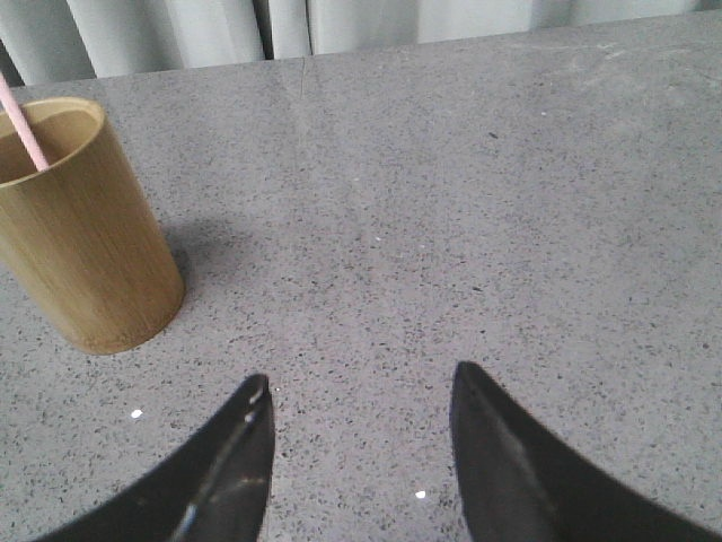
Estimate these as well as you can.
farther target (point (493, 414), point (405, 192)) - Point (405, 192).
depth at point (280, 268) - 37.9cm.
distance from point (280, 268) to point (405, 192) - 11.5cm.
